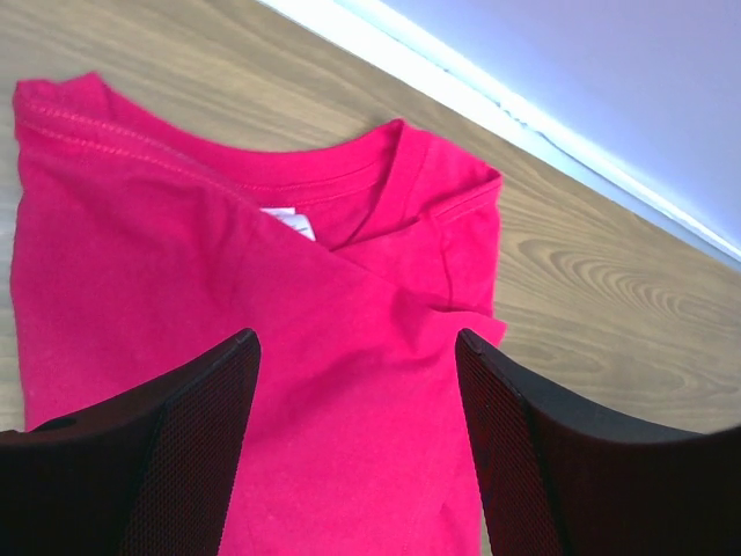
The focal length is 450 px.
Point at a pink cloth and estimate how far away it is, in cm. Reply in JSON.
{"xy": [151, 255], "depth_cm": 18.8}
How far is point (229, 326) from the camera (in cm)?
21.2
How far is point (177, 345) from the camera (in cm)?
20.1
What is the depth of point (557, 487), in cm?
6.9
